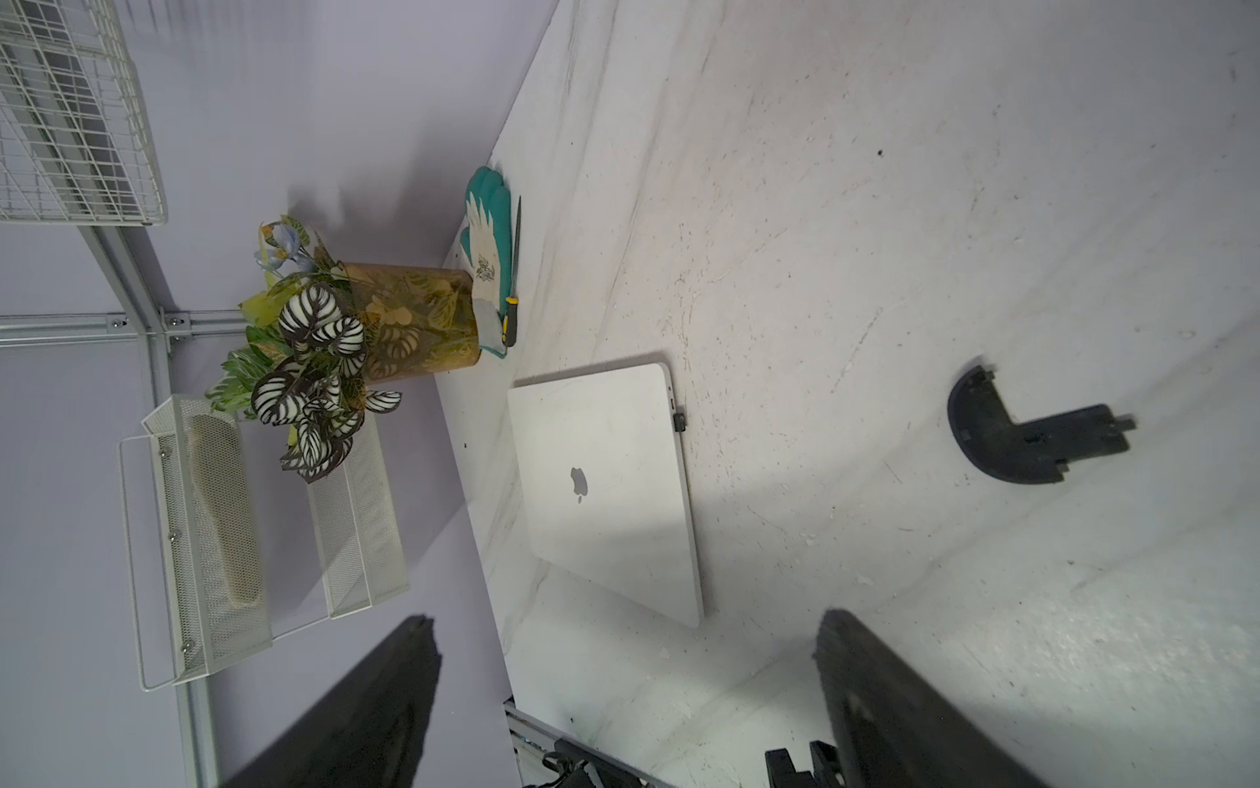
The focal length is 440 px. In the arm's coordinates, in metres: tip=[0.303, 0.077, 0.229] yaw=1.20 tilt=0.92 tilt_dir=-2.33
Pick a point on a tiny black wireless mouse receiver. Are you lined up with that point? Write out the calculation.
Tiny black wireless mouse receiver: pixel (679, 421)
Where the gripper would land if it went straight down: (945, 446)
Offset right in the picture ≈ -0.181 m
Offset up in the picture ≈ -0.021 m (measured in the arm's xy plane; from this camera angle, the point appears above the landing spot)
Picture right, in the arm's axes = (cos(yaw), sin(yaw)) = (cos(1.20), sin(1.20)) = (0.362, 0.932)
Picture up, in the arm's axes = (-sin(yaw), cos(yaw)) = (-0.932, 0.362)
Move = offset right × picture right + offset up × picture up = -0.181 × (0.362, 0.932) + (-0.021) × (-0.932, 0.362) = (-0.046, -0.176) m
Goal = tip + move = (0.303, 0.077) + (-0.046, -0.176) = (0.257, -0.099) m
Distance to move = √((-0.046)² + (-0.176)²) = 0.182 m
Lined up (within 0.02 m)? 0.182 ≥ 0.02, so no
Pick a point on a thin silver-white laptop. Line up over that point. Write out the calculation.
Thin silver-white laptop: pixel (614, 540)
Where the gripper would land if it went straight down: (945, 446)
Offset right in the picture ≈ -0.264 m
Offset up in the picture ≈ -0.151 m
Picture right, in the arm's axes = (cos(yaw), sin(yaw)) = (cos(1.20), sin(1.20)) = (0.362, 0.932)
Picture up, in the arm's axes = (-sin(yaw), cos(yaw)) = (-0.932, 0.362)
Move = offset right × picture right + offset up × picture up = -0.264 × (0.362, 0.932) + (-0.151) × (-0.932, 0.362) = (0.045, -0.301) m
Goal = tip + move = (0.303, 0.077) + (0.045, -0.301) = (0.348, -0.224) m
Distance to move = √(0.045² + (-0.301)²) = 0.304 m
Lined up to begin with (within 0.02 m)? 0.304 ≥ 0.02, so no
